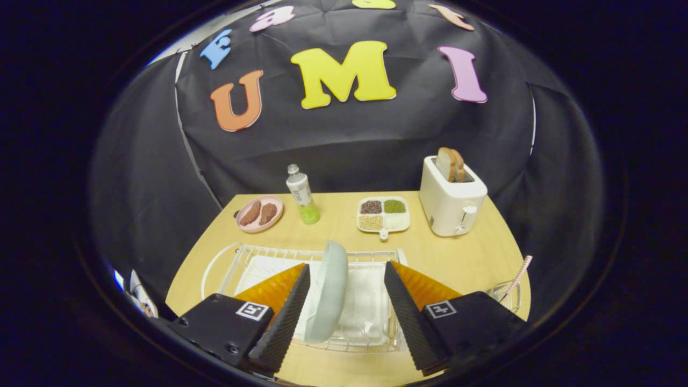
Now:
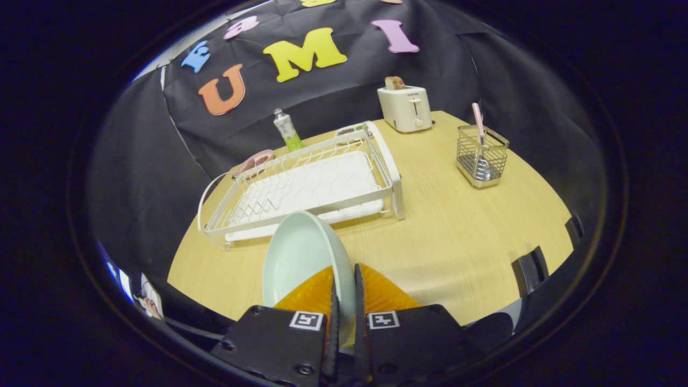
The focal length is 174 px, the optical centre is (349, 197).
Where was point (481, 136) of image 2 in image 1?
[503, 290]
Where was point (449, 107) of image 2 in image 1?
[490, 178]
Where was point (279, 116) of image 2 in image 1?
[295, 178]
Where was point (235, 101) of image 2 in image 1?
[249, 120]
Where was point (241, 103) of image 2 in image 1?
[255, 124]
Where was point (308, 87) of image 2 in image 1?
[338, 125]
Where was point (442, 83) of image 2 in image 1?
[494, 147]
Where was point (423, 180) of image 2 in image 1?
hidden
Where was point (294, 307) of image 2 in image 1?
on the gripper
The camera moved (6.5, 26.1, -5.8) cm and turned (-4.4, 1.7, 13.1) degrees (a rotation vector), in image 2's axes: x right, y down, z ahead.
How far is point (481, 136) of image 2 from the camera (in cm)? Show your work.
Same point in image 1: (503, 290)
Lens distortion: too large to triangulate
Depth ~ 24.8 cm
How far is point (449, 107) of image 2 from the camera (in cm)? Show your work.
Same point in image 1: (490, 178)
Lens distortion: too large to triangulate
Depth ~ 71.5 cm
